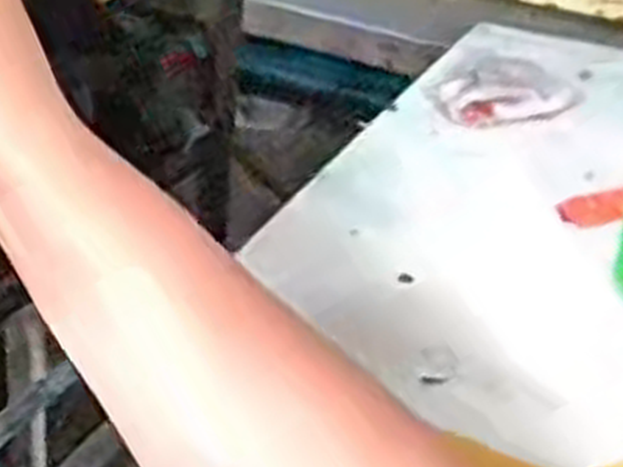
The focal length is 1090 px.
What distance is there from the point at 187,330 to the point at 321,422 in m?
0.06

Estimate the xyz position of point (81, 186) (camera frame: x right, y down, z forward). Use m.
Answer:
(-0.077, -0.016, 0.360)

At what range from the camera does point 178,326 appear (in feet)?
1.20

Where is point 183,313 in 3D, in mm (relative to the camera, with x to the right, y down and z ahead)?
(-43, 27, 367)

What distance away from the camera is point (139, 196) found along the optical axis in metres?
0.37

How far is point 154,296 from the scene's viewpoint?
364 mm

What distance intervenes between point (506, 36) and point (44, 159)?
28.64 inches

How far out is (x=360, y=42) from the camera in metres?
1.17

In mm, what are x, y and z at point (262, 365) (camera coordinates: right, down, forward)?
(-17, 45, 379)

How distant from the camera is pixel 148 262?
0.37m

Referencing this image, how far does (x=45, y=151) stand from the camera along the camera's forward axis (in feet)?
1.17

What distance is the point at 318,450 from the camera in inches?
14.93

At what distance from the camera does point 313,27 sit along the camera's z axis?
46.49 inches

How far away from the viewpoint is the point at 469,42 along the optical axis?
40.95 inches
